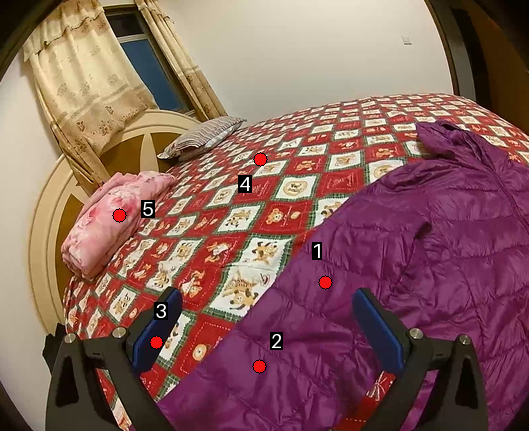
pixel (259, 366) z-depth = 156mm
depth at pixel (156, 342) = 71mm
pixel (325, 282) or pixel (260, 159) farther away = Pixel (260, 159)
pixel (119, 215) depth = 582mm
